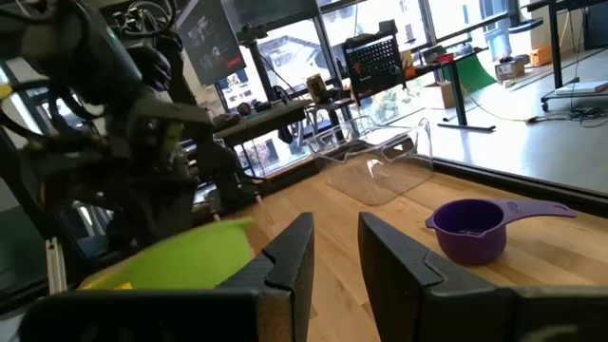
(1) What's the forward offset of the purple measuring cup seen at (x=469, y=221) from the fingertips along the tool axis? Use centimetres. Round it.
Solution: 23 centimetres along the approach axis.
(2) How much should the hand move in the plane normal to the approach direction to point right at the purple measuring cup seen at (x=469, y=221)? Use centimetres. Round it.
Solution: Move the gripper 18 centimetres right and 13 centimetres down.
